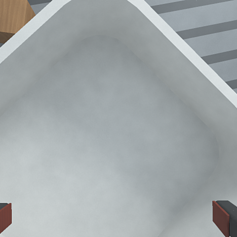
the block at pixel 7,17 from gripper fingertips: 19.0 centimeters
